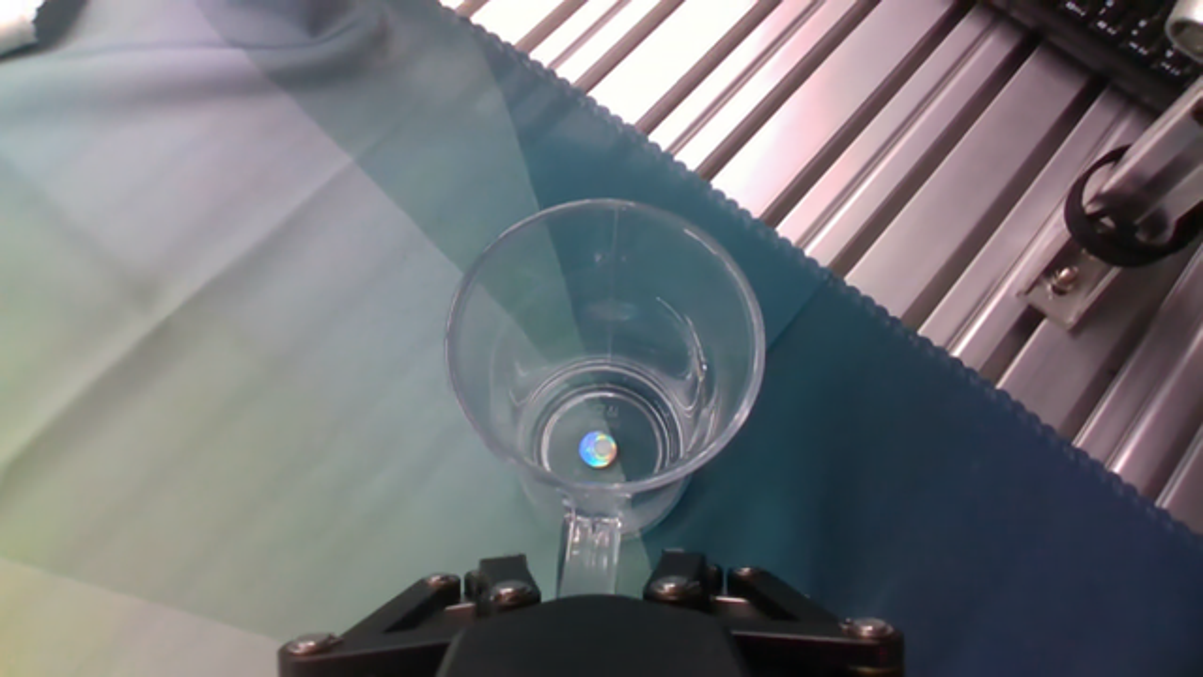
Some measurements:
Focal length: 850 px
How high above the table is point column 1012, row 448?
Roughly 0.0 cm.
